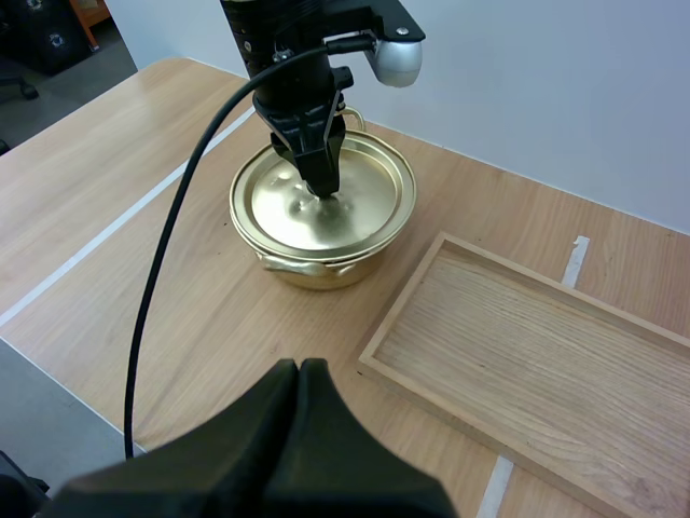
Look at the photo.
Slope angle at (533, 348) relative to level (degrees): 1 deg
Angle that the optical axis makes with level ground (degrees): 54 deg
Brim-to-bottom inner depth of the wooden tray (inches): 0.6 inches
